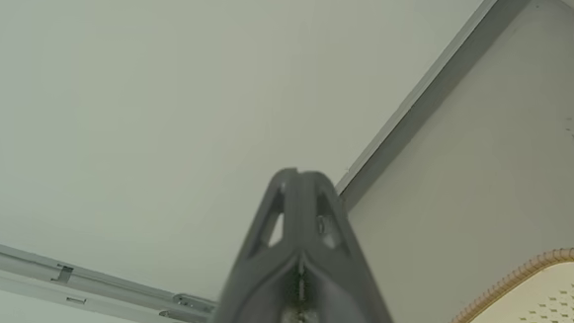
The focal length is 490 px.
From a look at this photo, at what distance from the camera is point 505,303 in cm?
46.9

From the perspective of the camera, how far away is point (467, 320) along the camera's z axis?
482 millimetres

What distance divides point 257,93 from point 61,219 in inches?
19.94

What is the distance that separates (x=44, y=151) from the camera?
911 millimetres

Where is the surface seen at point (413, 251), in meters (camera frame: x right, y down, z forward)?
(0.228, 0.161, 0.862)

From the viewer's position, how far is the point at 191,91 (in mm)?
862

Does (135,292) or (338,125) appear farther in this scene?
(135,292)

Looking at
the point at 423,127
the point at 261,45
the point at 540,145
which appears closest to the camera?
the point at 540,145

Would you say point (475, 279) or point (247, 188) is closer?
point (475, 279)

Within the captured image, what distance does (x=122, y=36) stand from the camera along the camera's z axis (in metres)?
0.797

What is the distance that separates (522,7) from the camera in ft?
2.766

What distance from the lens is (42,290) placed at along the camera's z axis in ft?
3.263

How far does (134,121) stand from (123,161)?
0.098 meters

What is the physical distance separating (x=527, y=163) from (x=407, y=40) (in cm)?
28.6

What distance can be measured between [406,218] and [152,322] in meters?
0.577

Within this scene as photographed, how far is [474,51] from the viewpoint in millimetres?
894

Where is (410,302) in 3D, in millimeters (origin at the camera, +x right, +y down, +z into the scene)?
(212, 241, 816)

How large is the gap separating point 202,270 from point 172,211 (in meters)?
0.191

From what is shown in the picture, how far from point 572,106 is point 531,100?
0.259 ft

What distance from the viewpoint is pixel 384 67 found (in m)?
0.860

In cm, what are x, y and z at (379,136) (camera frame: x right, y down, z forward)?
(18.1, -4.9, 94.2)

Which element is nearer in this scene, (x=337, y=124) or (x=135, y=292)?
(x=337, y=124)

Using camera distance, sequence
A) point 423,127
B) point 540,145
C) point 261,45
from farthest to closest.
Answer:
point 423,127, point 261,45, point 540,145
